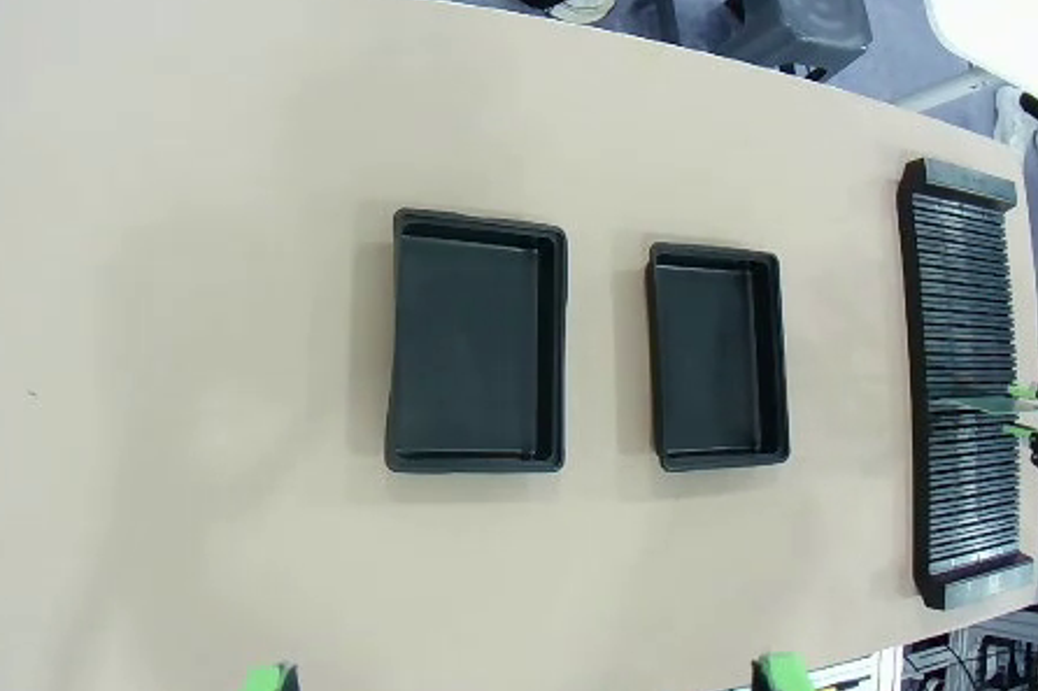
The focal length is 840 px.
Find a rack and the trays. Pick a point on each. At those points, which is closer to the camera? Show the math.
Rack: at (967, 387), depth ~ 84.5 cm
Trays: at (475, 340), depth ~ 64.1 cm
Depths: 64.1 < 84.5
Answer: trays
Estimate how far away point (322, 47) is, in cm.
59.1
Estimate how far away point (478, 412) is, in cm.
64.1
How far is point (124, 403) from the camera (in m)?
0.54
